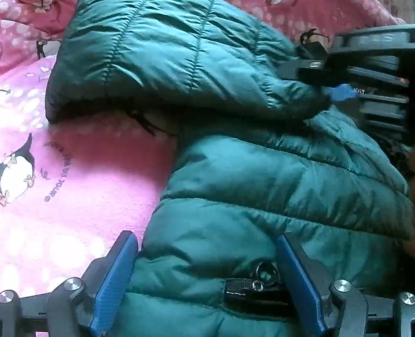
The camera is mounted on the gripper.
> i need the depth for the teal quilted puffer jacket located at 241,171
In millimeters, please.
Roughly 136 mm.
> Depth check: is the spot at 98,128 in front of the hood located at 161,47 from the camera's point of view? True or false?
false
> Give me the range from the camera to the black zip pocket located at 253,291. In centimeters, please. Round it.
The black zip pocket located at 253,291 sits about 10 cm away.
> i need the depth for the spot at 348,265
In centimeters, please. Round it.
Roughly 12 cm from the viewpoint.
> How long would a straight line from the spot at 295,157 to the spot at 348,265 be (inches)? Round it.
About 3 in apart.
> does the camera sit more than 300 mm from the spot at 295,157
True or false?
false
